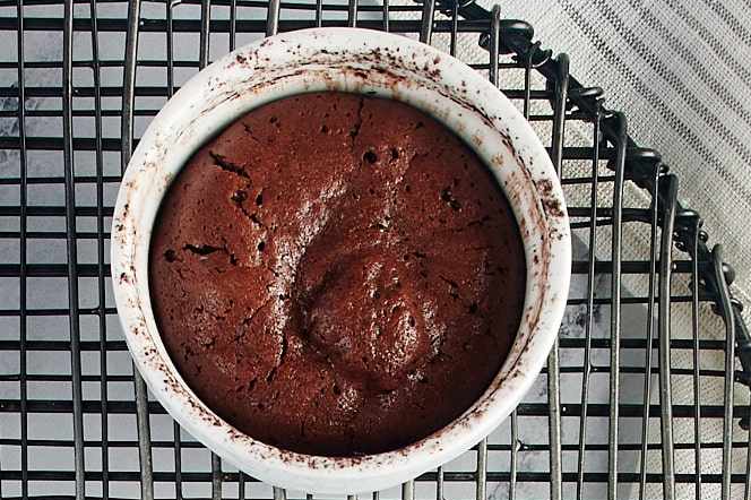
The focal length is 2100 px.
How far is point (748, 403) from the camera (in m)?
0.491
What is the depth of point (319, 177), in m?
0.422
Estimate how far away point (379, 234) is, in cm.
42.0
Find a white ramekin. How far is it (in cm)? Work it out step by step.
Position in the image: (367, 77)
Edge pixels: (338, 28), (354, 493)
Span in the image = √((354 − 338)² + (493 − 28)²) = 465 px
True span ≈ 9.2 cm
Distance = focal length × true span / span in the image = 2100 × 9.2 / 465 = 41.5 cm
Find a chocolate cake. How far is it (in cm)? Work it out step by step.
Position in the image: (337, 274)
Edge pixels: (152, 236), (521, 310)
Span in the image = √((521 − 152)² + (310 − 236)²) = 376 px
True span ≈ 7.5 cm
Distance = focal length × true span / span in the image = 2100 × 7.5 / 376 = 41.9 cm
